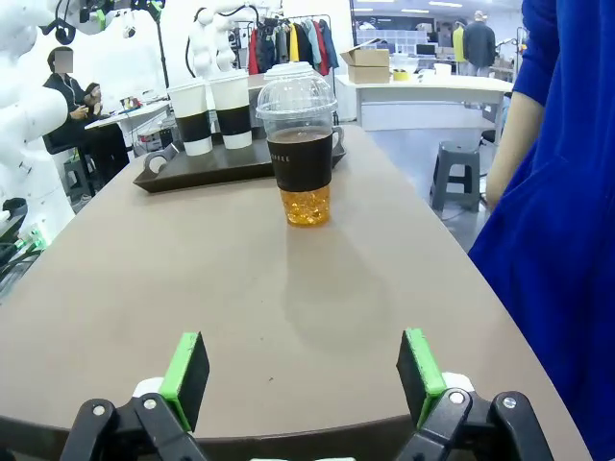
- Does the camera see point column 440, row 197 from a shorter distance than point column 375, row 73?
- no
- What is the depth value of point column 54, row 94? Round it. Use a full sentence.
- From the lens, point column 54, row 94 is about 0.6m away.
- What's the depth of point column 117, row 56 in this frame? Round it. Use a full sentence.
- Point column 117, row 56 has a depth from the camera of 2.1m.
